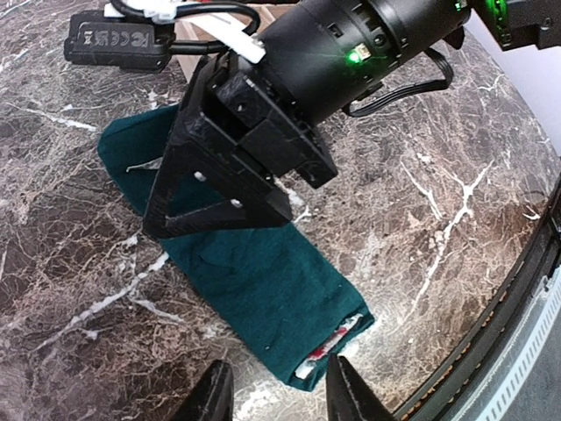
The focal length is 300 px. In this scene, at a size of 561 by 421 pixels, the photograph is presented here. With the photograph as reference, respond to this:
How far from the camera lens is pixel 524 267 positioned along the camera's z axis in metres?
0.29

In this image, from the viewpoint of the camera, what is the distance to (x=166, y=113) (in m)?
0.20

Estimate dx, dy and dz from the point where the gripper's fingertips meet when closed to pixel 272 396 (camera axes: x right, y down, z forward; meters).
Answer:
(-0.003, 0.075, 0.090)

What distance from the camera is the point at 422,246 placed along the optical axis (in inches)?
9.91

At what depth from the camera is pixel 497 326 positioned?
0.25 metres

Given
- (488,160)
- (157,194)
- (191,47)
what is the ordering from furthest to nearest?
(488,160)
(157,194)
(191,47)

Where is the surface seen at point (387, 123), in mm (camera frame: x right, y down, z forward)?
(120, -93, 293)

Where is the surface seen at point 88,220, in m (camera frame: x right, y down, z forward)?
(-0.133, 0.006, 0.189)

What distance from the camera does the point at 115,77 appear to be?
9.13 inches

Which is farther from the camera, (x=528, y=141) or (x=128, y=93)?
(x=528, y=141)

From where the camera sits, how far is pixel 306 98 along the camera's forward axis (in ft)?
0.41

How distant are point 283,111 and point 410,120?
25.5 cm

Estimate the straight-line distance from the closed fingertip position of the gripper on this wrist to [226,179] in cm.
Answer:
8.0

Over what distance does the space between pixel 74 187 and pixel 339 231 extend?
0.686ft

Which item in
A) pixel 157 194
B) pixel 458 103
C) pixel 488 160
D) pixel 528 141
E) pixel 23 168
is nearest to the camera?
pixel 157 194

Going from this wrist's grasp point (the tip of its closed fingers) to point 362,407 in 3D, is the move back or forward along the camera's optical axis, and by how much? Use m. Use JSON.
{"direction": "back", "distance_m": 0.032}

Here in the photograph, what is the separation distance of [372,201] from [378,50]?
0.16m

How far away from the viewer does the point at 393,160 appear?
0.906 feet

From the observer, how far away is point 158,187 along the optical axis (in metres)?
0.14

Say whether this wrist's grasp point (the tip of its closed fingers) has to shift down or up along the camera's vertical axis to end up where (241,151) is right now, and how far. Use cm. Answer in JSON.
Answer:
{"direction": "up", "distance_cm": 7.7}

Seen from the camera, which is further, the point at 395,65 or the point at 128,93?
the point at 128,93

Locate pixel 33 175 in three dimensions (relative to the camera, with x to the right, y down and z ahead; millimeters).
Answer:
(-191, -29, 186)

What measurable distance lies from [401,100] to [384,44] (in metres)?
0.24

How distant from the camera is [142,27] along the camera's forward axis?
0.10 metres

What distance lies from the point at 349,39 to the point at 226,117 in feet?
0.20

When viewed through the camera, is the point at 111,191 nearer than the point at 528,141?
Yes

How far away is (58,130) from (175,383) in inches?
8.61
